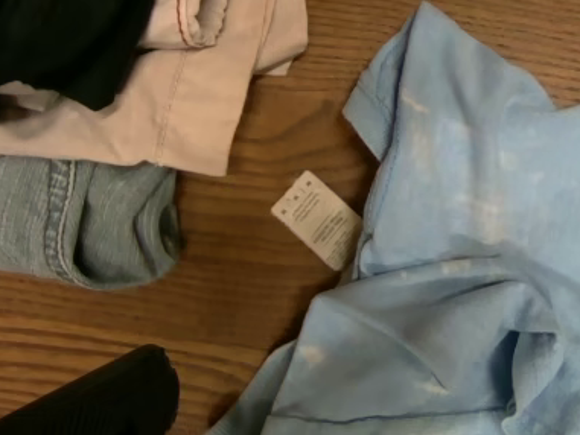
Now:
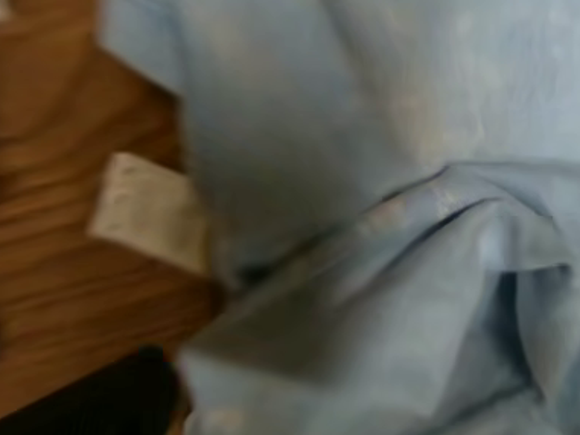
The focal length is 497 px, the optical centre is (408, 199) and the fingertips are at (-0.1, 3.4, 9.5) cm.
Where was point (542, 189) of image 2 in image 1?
[551, 289]
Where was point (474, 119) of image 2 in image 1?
[524, 233]
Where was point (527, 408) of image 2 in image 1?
[498, 420]
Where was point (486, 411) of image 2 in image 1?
[471, 414]
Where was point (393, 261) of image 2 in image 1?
[454, 297]
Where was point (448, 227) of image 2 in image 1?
[492, 287]
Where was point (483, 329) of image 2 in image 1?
[485, 364]
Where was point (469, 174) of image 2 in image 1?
[512, 263]
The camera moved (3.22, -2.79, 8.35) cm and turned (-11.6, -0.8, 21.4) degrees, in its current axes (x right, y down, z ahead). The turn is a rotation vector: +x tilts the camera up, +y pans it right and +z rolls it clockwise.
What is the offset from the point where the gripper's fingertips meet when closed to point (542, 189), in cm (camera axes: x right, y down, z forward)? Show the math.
Match in image 1: (551, 289)
Lens distortion: small
With the camera's turn undone = (551, 289) rotated by (11.6, 0.8, -21.4) degrees = (562, 131)
Shift in y = 131 - 189 = -58 px
Pixels from centre = 131 - 199 = -68 px
Depth = (focal length * move down - pixels from centre * move ahead) / shift = (497 * (-2.79) - (-68) * 8.35) / (-58) = (-1386.63 - (-567.8)) / (-58) = -818.83 / (-58) = 14.1 cm
Right of the camera = (x - centre x) * depth / focal length = (542 - 408) * 14.1 / 497 = 3.8 cm
Down from the camera = (y - centre y) * depth / focal length = (189 - 199) * 14.1 / 497 = -0.3 cm
Offset = (right, down, depth) - fingertips = (3.8, -0.3, 14.1) - (-0.1, 3.4, 9.5) = (3.9, -3.7, 4.6) cm
Would the fingertips close on that exact spot? no
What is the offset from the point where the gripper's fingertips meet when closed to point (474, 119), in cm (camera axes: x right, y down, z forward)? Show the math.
Match in image 1: (524, 233)
Lens distortion: small
With the camera's turn undone = (524, 233) rotated by (11.6, 0.8, -21.4) degrees = (519, 87)
Shift in x = 519 - 474 = 45 px
Pixels from centre = 519 - 408 = 111 px
Depth = (focal length * move right - pixels from centre * move ahead) / shift = (497 * 3.22 - 111 * 8.35) / 45 = (1600.34 - 926.85) / 45 = 673.49 / 45 = 15.0 cm
Right of the camera = (x - centre x) * depth / focal length = (474 - 408) * 15.0 / 497 = 2.0 cm
Down from the camera = (y - centre y) * depth / focal length = (119 - 199) * 15.0 / 497 = -2.4 cm
Offset = (right, down, depth) - fingertips = (2.0, -2.4, 15.0) - (-0.1, 3.4, 9.5) = (2.1, -5.8, 5.5) cm
Would the fingertips close on that exact spot? no
